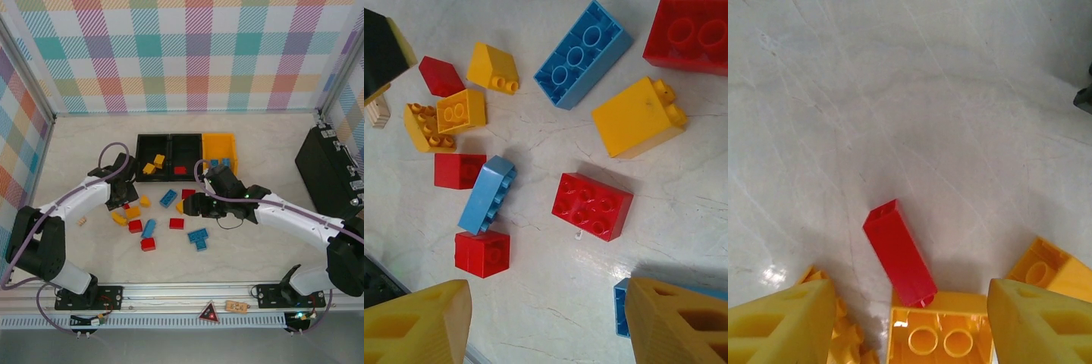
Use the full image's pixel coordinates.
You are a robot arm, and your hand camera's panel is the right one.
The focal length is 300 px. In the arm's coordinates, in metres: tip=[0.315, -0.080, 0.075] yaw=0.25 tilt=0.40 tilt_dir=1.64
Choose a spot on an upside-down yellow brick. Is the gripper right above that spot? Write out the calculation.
Upside-down yellow brick: at (940, 330)
Spot straight below the gripper: (905, 267)
Gap right in the picture ≈ 0.016 m
Gap up in the picture ≈ -0.033 m
Picture right, in the arm's axes = (cos(yaw), sin(yaw)) = (cos(0.25), sin(0.25)) = (0.969, 0.247)
Picture up, in the arm's axes = (-sin(yaw), cos(yaw)) = (-0.247, 0.969)
Move = gap right × picture right + gap up × picture up = 0.016 × (0.969, 0.247) + (-0.033) × (-0.247, 0.969) = (0.024, -0.028) m
New position = tip + move = (0.315, -0.080) + (0.024, -0.028) = (0.339, -0.108) m
Distance to move = √(0.024² + (-0.028)²) = 0.037 m
Lined up (within 0.02 m)? 0.037 ≥ 0.02, so no
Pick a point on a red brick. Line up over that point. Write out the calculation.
Red brick: at (898, 254)
Spot straight below the gripper: (905, 267)
Gap right in the picture ≈ -0.003 m
Gap up in the picture ≈ 0.006 m
Picture right, in the arm's axes = (cos(yaw), sin(yaw)) = (cos(0.25), sin(0.25)) = (0.969, 0.247)
Picture up, in the arm's axes = (-sin(yaw), cos(yaw)) = (-0.247, 0.969)
Move = gap right × picture right + gap up × picture up = -0.003 × (0.969, 0.247) + 0.006 × (-0.247, 0.969) = (-0.004, 0.005) m
New position = tip + move = (0.315, -0.080) + (-0.004, 0.005) = (0.311, -0.075) m
Distance to move = √((-0.004)² + 0.005²) = 0.006 m
Lined up before moving (within 0.02 m)? 0.006 < 0.02, so yes
